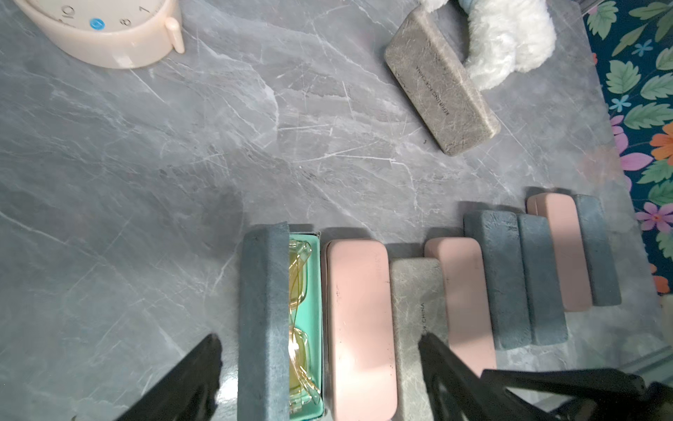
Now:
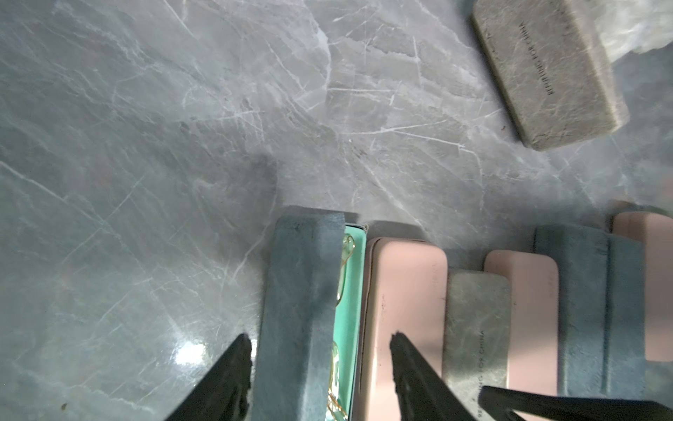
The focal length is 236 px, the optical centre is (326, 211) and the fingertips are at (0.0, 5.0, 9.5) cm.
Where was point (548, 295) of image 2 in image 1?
[475, 268]
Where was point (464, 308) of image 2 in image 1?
[404, 287]
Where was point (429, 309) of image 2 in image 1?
[377, 291]
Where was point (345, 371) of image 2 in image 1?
[315, 354]
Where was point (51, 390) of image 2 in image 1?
[62, 406]
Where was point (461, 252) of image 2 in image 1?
[404, 244]
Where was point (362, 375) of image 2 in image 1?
[329, 356]
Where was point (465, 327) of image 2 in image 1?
[407, 302]
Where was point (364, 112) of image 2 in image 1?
[309, 143]
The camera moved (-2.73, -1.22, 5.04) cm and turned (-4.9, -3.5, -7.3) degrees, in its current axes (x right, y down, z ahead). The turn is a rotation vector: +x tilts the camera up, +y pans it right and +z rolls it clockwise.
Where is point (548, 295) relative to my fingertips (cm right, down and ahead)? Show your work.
In image 1: (475, 268)
Lens distortion: small
Corrected for the turn = (475, 268) rotated by (4.9, 3.5, 7.3) degrees = (485, 269)
Disparity in x = 485 - 548 = -63 px
Pixels from centre = 485 - 326 = 159 px
Depth = (focal length * move right - pixels from centre * move ahead) / disparity = (236 * (-2.73) - 159 * 5.04) / (-63) = (-644.28 - 801.36) / (-63) = -1445.64 / (-63) = 22.9 cm
Right of the camera: about 21.7 cm
Down from the camera: about 7.6 cm
From the fingertips = (right, down, depth) - fingertips = (21.7, 7.6, 22.9) - (0.0, 5.0, 9.5) = (21.7, 2.6, 13.4) cm
Is that point where the fingertips would close? no
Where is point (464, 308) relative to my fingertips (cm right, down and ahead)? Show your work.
In image 1: (404, 287)
Lens distortion: small
Corrected for the turn = (404, 287) rotated by (4.9, 3.5, 7.3) degrees = (409, 277)
Disparity in x = 409 - 464 = -55 px
Pixels from centre = 409 - 326 = 83 px
Depth = (focal length * move right - pixels from centre * move ahead) / disparity = (236 * (-2.73) - 83 * 5.04) / (-55) = (-644.28 - 418.32) / (-55) = -1062.6 / (-55) = 19.3 cm
Right of the camera: about 11.4 cm
Down from the camera: about 7.5 cm
From the fingertips = (right, down, depth) - fingertips = (11.4, 7.5, 19.3) - (0.0, 5.0, 9.5) = (11.4, 2.5, 9.8) cm
Is that point where the fingertips would close? no
